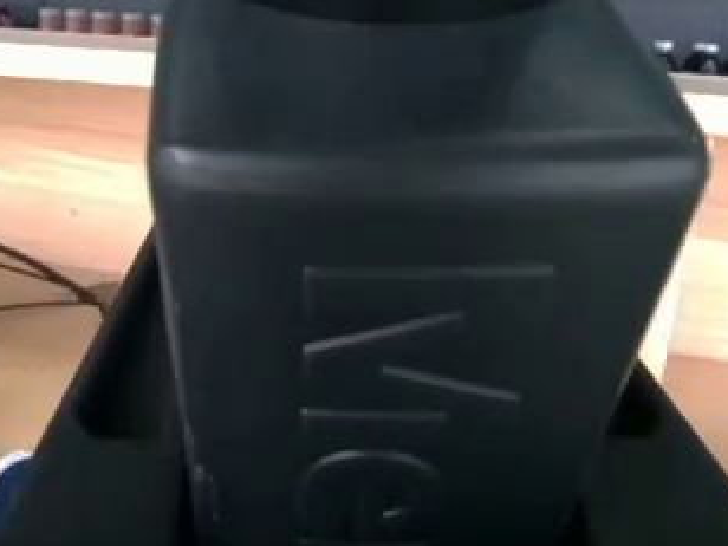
From the lens, pixel x=102, y=50 is about forty-two centimetres away.
Pixel x=62, y=346 is at a depth of forty-six centimetres.
The distance from the camera to pixel x=537, y=485 comes out to seven centimetres.
